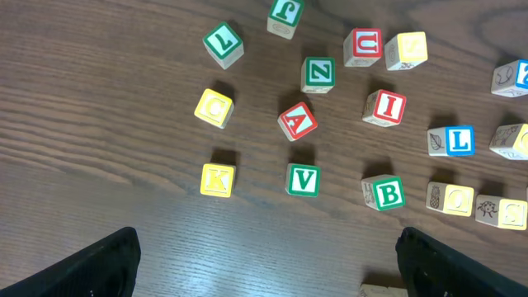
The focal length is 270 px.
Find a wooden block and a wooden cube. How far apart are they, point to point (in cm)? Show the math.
Wooden block: at (510, 74), depth ≈ 28.6 cm
Wooden cube: at (508, 144), depth ≈ 28.2 cm
Offset in the image plane ≈ 7.6 cm
Depth offset = 28.6 - 28.2 = 0.4 cm
Straight-line distance = √(offset in the image plane² + depth offset²) = √(7.6² + 0.4²) = 7.6 cm
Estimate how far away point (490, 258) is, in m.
0.301
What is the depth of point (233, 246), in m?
0.292
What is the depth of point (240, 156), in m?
0.295
